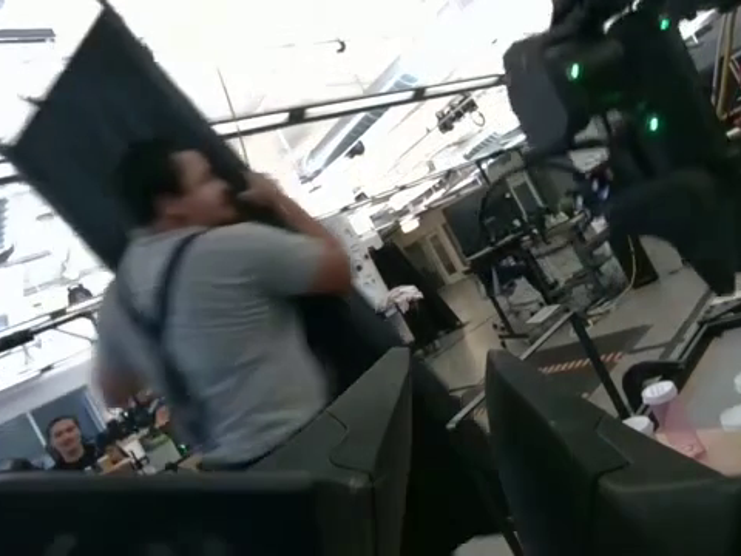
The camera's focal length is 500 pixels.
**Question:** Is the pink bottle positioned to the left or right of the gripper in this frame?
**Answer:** Right.

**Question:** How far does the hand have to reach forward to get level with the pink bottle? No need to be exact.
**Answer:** 29 cm more.

